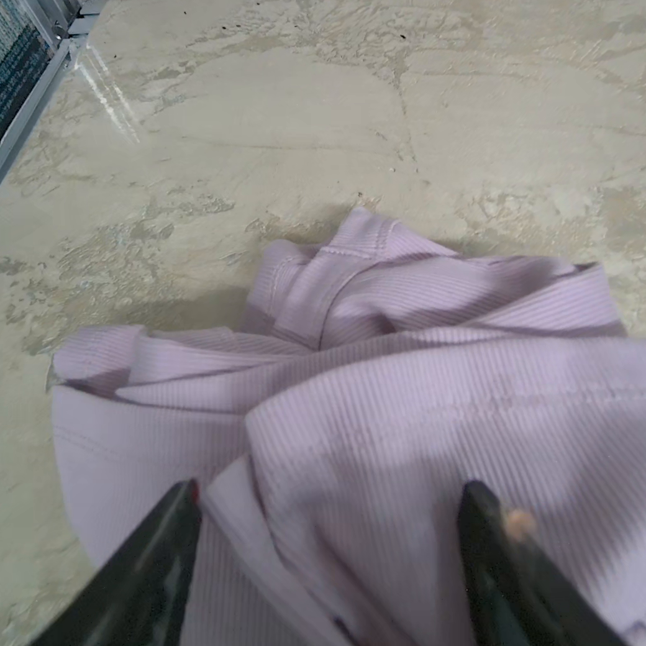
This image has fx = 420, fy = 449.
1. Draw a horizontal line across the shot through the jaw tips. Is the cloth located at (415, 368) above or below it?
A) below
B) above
B
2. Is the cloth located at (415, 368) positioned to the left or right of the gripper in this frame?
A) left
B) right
B
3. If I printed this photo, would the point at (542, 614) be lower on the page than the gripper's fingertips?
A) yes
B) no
A
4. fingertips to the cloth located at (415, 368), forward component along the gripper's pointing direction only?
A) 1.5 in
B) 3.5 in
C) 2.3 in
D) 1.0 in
D
